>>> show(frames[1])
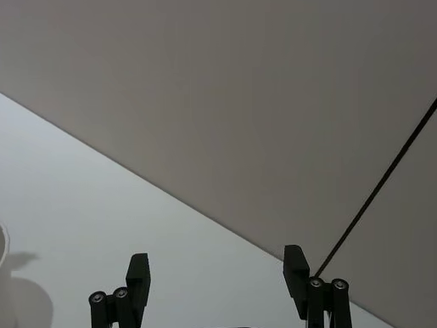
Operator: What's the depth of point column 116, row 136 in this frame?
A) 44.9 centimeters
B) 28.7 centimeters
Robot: A
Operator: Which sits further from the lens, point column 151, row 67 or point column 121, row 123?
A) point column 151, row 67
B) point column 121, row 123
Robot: B
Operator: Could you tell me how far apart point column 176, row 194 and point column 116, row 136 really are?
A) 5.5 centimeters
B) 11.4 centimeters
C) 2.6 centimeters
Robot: B
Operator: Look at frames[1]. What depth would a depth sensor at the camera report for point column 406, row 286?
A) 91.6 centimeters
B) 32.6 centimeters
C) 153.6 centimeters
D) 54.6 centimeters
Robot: B
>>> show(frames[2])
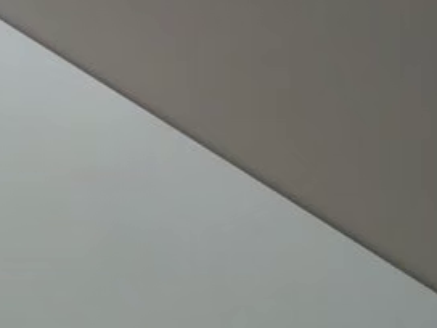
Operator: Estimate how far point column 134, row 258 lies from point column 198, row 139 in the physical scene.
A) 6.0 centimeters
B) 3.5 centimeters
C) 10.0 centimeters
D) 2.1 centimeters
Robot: C
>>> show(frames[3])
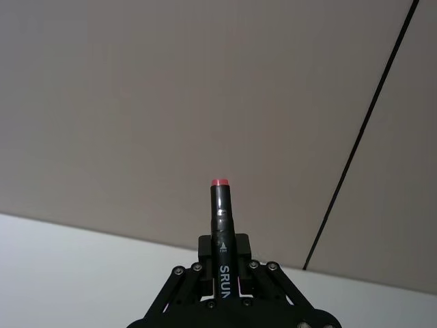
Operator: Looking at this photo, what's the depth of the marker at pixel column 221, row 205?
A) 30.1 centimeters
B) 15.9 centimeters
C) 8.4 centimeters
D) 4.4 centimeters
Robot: B
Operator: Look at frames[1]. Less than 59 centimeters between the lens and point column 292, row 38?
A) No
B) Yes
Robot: B
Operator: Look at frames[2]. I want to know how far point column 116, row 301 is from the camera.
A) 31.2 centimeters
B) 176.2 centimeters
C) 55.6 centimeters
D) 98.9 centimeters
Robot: A
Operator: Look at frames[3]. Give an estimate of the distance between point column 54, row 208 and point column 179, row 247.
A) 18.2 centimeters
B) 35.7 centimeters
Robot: A
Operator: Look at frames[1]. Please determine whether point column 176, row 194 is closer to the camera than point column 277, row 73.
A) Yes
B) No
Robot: B
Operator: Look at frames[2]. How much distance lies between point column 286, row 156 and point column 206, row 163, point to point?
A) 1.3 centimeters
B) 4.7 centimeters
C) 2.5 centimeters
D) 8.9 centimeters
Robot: B
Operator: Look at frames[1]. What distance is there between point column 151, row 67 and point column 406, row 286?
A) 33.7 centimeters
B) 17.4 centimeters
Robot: A
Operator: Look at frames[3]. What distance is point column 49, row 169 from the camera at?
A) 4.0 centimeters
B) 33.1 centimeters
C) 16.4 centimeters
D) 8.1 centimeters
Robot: B
